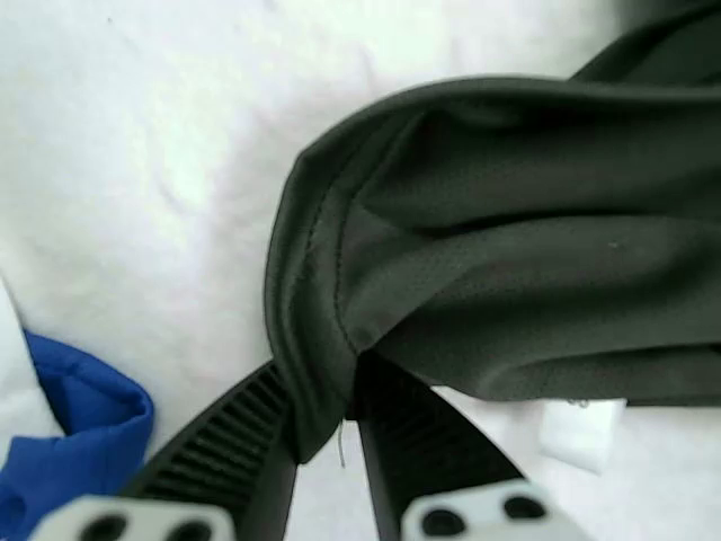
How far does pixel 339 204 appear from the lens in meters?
0.110

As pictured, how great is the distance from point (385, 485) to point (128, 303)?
8.0 cm

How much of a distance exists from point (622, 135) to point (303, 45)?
0.221 ft

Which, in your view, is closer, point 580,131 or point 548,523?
point 548,523

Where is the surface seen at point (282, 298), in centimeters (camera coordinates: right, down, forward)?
(-1.7, 0.6, 11.1)

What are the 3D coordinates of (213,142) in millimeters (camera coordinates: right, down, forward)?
(-33, -29, 115)

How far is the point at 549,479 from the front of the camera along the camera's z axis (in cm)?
13.0

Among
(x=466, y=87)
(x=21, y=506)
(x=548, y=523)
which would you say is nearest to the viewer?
(x=548, y=523)

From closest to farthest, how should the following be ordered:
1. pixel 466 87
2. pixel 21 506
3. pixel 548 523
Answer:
pixel 548 523, pixel 466 87, pixel 21 506

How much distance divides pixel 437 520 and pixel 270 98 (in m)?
0.089

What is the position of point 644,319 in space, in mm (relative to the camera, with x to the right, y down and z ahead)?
(59, 10, 106)

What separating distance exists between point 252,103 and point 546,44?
0.207 feet

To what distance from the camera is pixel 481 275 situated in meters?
0.110

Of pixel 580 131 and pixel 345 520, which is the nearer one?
pixel 580 131

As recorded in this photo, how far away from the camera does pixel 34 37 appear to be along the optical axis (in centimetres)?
11.2

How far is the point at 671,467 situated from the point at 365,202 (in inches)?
3.99

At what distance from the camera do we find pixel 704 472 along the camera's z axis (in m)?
0.128

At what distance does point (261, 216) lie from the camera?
0.119m

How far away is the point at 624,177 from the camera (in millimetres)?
100

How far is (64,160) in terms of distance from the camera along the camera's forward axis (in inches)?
4.68

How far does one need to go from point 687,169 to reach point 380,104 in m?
0.061

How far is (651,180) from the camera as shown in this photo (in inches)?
3.95

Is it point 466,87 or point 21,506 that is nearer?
point 466,87
